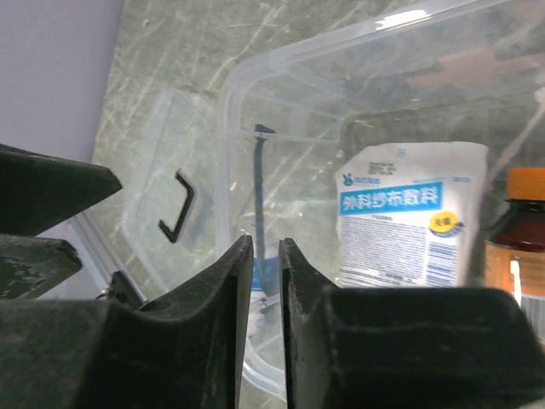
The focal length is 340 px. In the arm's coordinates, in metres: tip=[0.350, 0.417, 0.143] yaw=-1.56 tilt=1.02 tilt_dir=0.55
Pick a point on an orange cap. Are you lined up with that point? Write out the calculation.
Orange cap: pixel (524, 181)
Spot straight below the gripper: (373, 219)
Error right in the image ≈ 0.085 m
Error up in the image ≈ 0.027 m
Image right, in the arm's axes = (cos(yaw), sin(yaw)) = (cos(-1.56), sin(-1.56)) = (0.011, -1.000)
Image up, in the arm's axes = (-sin(yaw), cos(yaw)) = (1.000, 0.011)
Move = error right · image right + error up · image up = 0.085 · (0.011, -1.000) + 0.027 · (1.000, 0.011) = (0.028, -0.085) m
Goal = tip + move = (0.350, 0.417) + (0.028, -0.085) = (0.378, 0.332) m
Distance to move = √(0.028² + (-0.085)²) = 0.089 m
Lined up (within 0.02 m)? 0.089 ≥ 0.02, so no
